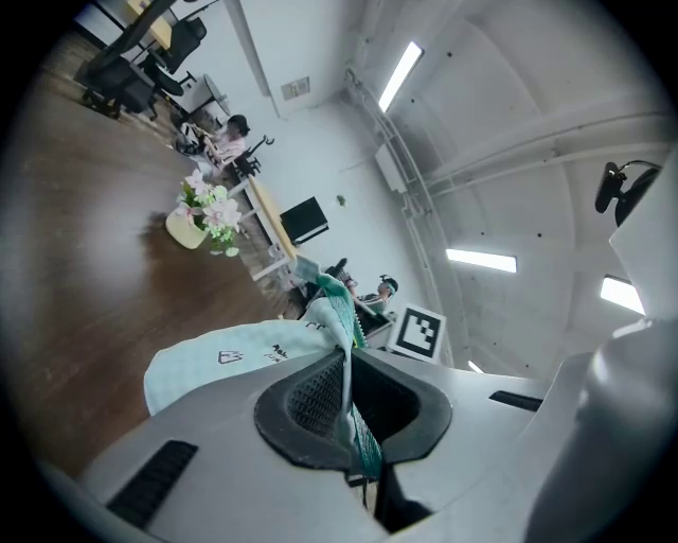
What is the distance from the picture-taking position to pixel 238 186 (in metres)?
1.379

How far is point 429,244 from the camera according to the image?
3460 millimetres

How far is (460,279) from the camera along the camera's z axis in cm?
359.4

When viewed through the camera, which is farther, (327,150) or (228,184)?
(327,150)

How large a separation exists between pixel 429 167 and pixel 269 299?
3.688m

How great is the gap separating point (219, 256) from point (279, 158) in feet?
11.391

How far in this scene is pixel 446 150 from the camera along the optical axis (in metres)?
2.024

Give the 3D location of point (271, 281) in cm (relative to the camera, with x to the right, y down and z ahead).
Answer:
(-119.7, 17.9, 250.9)

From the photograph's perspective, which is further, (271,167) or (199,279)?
(271,167)

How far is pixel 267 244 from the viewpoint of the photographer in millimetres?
3067

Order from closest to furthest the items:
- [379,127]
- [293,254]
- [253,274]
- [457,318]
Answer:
1. [293,254]
2. [253,274]
3. [379,127]
4. [457,318]

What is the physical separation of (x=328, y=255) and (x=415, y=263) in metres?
2.108

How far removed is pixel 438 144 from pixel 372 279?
2991mm

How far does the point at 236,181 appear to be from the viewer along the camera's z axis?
2651 mm

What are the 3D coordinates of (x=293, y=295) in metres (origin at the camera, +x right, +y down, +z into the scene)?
(-1.006, 0.492, 3.104)

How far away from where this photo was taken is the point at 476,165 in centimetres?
158.5

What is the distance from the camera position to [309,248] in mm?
3364

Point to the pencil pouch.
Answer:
(212, 361)
